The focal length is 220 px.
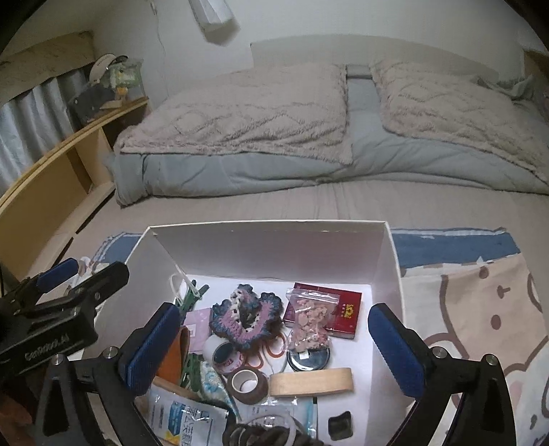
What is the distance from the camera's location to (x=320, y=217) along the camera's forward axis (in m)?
0.44

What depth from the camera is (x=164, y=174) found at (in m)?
0.57

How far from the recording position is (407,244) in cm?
31.9

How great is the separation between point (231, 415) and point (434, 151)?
65.9cm

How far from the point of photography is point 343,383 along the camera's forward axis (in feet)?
0.54

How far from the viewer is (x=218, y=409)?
159 millimetres

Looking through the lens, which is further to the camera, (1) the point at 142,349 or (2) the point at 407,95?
(2) the point at 407,95

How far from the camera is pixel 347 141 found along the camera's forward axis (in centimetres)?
50.4

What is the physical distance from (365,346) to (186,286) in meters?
0.27

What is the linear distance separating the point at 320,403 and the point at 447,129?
66.1 centimetres

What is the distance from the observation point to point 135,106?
0.79 meters

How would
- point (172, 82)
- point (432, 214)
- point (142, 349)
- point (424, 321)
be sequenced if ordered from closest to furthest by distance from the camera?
1. point (142, 349)
2. point (424, 321)
3. point (432, 214)
4. point (172, 82)

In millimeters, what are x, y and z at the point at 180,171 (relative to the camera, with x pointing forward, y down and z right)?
(565, -147, -259)

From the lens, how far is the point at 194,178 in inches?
22.30

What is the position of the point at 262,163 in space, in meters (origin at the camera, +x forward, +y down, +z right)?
(0.539, -0.148, -0.030)

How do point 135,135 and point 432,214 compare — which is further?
point 135,135

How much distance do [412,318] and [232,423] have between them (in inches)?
9.60

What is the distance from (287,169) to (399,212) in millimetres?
277

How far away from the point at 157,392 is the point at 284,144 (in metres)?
0.55

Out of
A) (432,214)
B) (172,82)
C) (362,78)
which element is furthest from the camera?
(172,82)

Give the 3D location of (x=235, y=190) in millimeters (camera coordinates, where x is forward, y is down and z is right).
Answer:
(561, -84, -101)

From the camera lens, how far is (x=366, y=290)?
0.884ft

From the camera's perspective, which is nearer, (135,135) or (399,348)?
(399,348)
